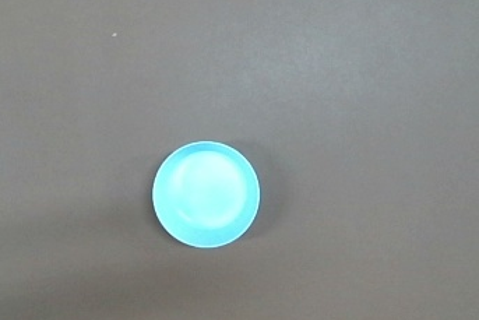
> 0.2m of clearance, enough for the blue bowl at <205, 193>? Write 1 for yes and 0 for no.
1
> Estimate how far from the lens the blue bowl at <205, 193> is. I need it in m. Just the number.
0.645
